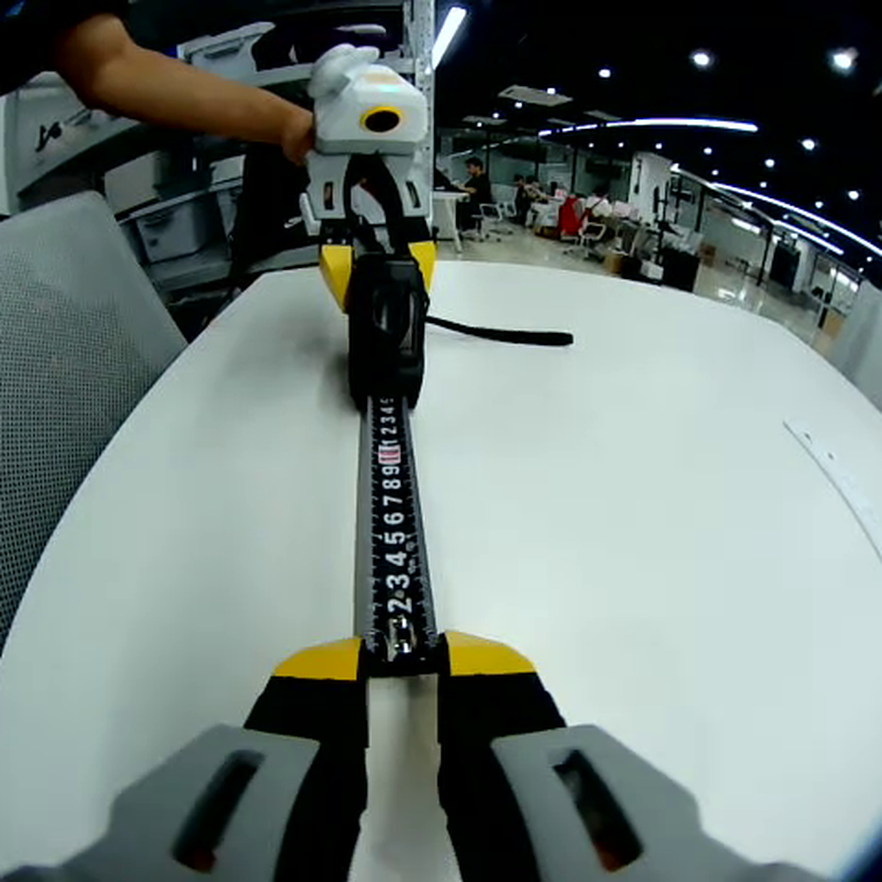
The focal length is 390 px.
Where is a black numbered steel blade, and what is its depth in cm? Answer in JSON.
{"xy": [397, 629], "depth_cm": 12.2}
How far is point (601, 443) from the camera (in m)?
0.215
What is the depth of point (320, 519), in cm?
17.2
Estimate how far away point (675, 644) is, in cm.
11.7
